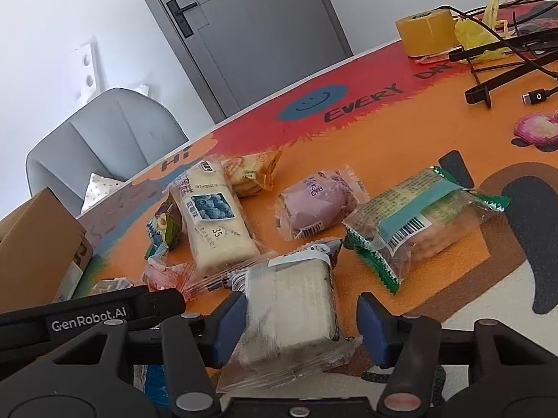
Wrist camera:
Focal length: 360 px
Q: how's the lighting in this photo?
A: it's bright enough to see everything on the table clearly.
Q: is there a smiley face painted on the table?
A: yes, there's a smiley face painted on it.
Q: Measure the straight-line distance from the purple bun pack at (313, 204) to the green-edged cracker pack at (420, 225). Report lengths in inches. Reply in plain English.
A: Around 2.8 inches, point to point.
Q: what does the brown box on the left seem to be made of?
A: brown cardboard
